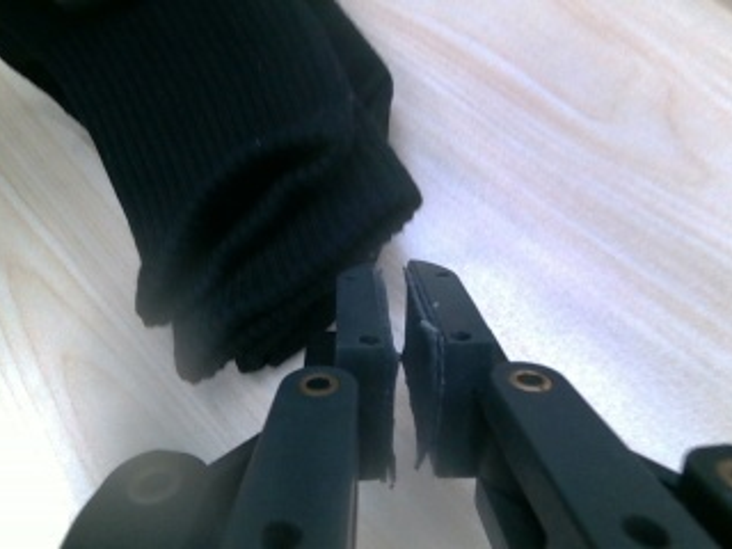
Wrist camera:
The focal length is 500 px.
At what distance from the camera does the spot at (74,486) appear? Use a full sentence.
Measured from the camera, the spot at (74,486) is 13.2 centimetres away.
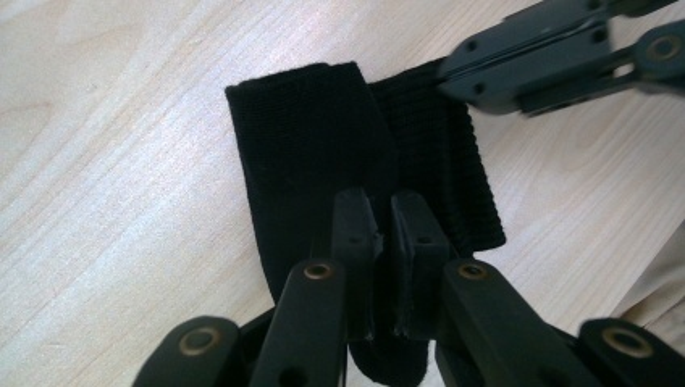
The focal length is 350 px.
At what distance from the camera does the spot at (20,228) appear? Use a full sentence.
Measured from the camera, the spot at (20,228) is 12.0 centimetres away.
